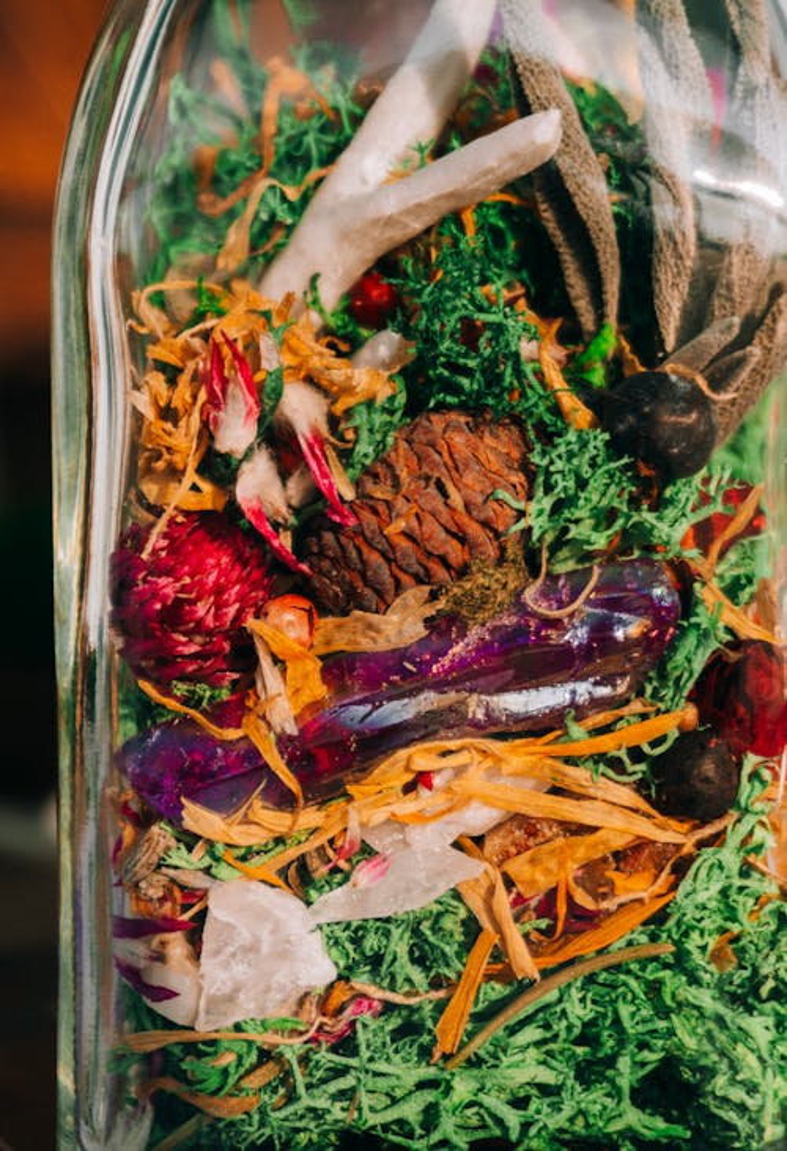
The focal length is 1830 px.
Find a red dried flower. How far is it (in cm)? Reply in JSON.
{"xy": [188, 599], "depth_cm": 13.5}
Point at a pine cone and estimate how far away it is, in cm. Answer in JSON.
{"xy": [422, 512], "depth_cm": 13.1}
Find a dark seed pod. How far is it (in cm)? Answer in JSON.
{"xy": [661, 422], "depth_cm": 13.1}
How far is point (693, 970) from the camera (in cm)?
13.9
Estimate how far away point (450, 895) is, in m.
0.14
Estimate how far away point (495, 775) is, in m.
0.13
